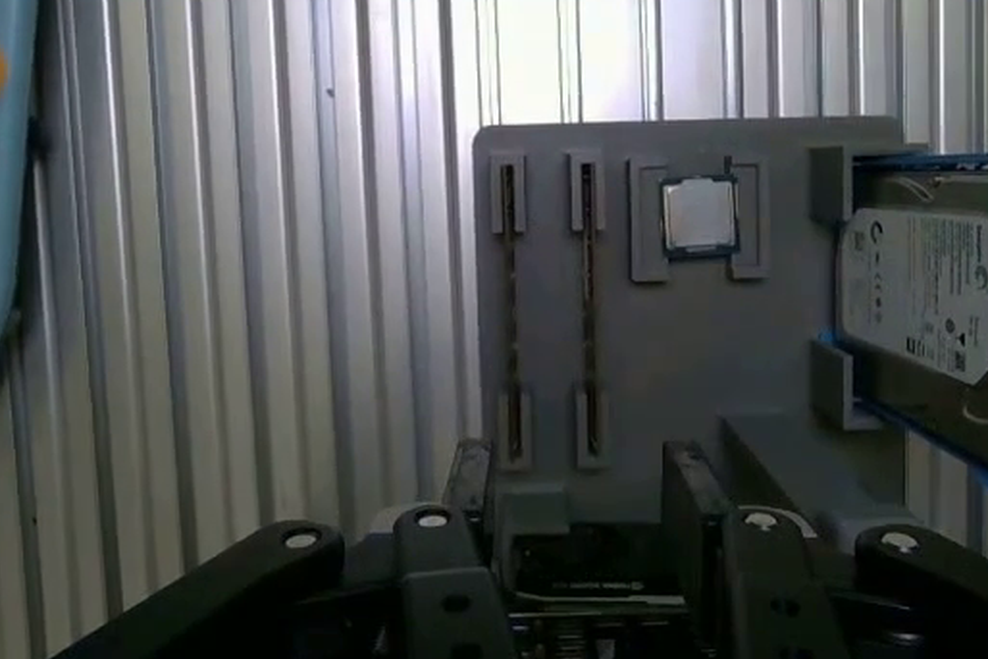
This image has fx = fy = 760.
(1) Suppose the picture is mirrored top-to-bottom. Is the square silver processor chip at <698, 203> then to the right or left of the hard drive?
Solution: left
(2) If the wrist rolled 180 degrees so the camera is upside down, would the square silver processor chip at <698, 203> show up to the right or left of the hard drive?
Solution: right
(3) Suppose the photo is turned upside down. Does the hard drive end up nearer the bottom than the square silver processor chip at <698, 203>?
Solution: no
